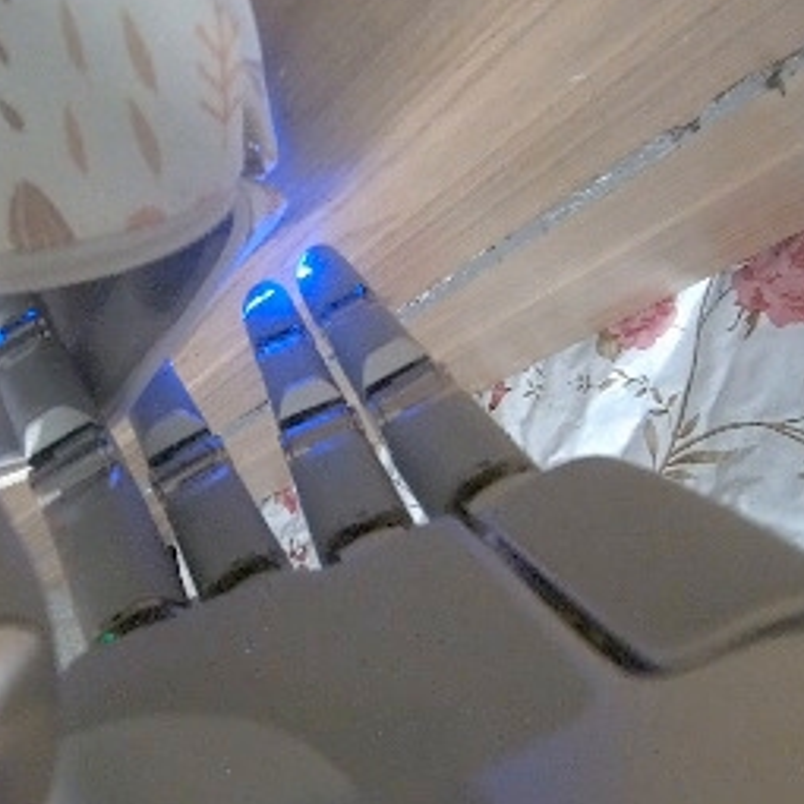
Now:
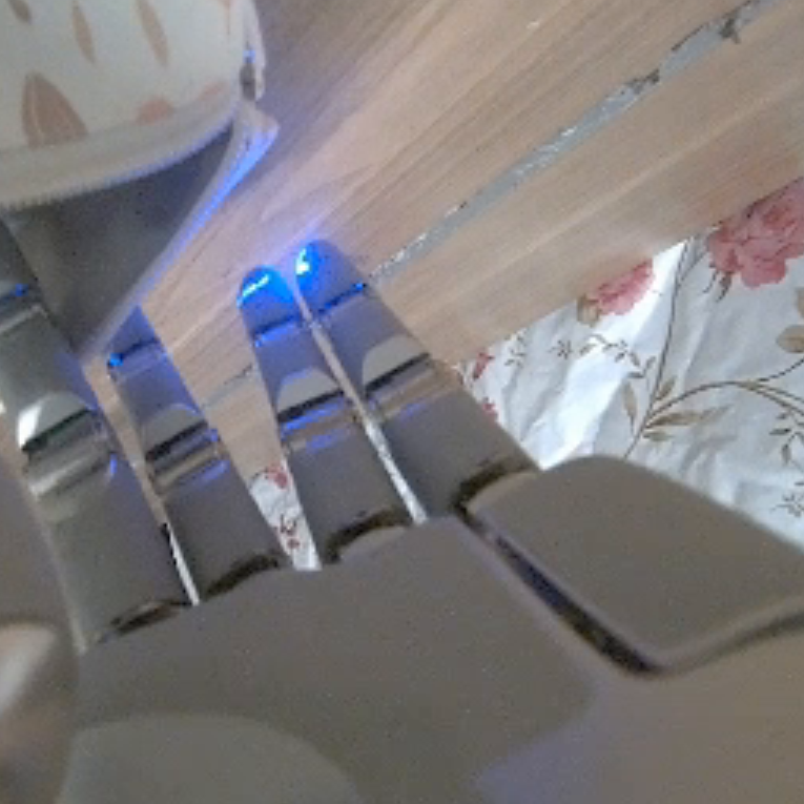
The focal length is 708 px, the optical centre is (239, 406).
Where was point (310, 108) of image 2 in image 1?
[342, 163]
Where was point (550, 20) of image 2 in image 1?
[594, 74]
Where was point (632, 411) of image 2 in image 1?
[653, 448]
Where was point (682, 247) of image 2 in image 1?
[707, 283]
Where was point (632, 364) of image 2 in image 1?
[653, 400]
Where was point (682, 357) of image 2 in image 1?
[706, 395]
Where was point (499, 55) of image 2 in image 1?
[540, 107]
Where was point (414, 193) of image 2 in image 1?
[443, 239]
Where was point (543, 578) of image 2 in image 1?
on the gripper
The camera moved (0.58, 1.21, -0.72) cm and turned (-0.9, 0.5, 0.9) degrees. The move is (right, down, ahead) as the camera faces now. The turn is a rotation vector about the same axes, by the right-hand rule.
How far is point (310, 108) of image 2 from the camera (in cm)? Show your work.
Match in image 1: (342, 163)
Lens distortion: small, but non-square pixels can throw off triangulation
Estimated depth ≈ 19.2 cm
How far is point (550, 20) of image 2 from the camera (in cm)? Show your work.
Match in image 1: (594, 74)
Lens distortion: small, but non-square pixels can throw off triangulation
Estimated depth ≈ 19.1 cm
